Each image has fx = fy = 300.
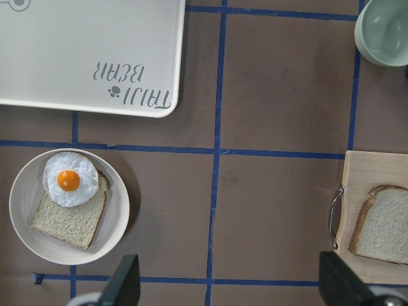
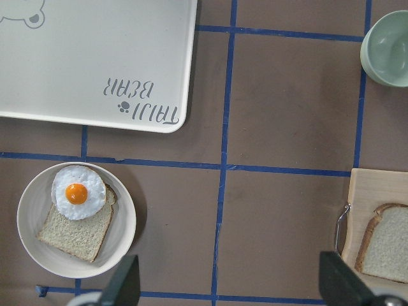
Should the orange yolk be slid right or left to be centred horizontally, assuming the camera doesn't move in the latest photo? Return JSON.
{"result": "right"}

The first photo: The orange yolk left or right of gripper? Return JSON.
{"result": "left"}

